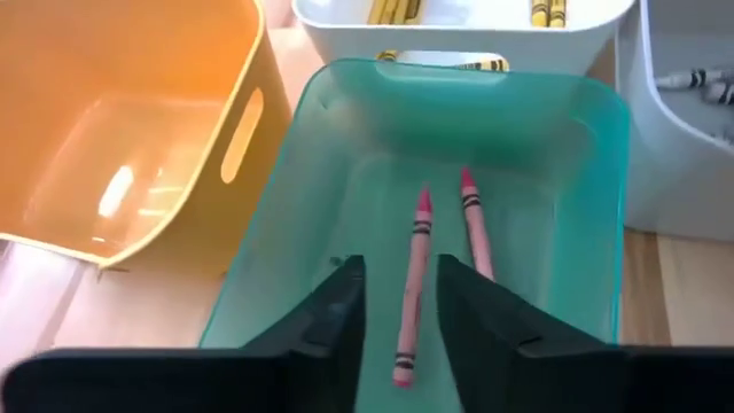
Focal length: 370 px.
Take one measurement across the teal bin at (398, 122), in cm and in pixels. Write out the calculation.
Real size ≈ 12.9 cm
Edge pixels: (248, 227), (621, 255)
Size in pixels = √((621 − 248)² + (255 − 227)²) = 374 px
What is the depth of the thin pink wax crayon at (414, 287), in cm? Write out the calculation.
Real size ≈ 9.9 cm
Edge pixels: (401, 387), (427, 190)
Size in pixels = √((427 − 401)² + (387 − 190)²) = 199 px
Depth = focal length × real size / size in pixels = 370 × 9.9 / 199 = 18.4 cm
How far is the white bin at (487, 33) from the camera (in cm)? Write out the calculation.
Real size ≈ 11.7 cm
Edge pixels: (311, 37), (609, 37)
Size in pixels = 609 − 311 = 298 px
Depth = focal length × real size / size in pixels = 370 × 11.7 / 298 = 14.5 cm
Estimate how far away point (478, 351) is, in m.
0.07
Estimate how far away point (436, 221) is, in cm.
19.7
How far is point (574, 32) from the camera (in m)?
0.13
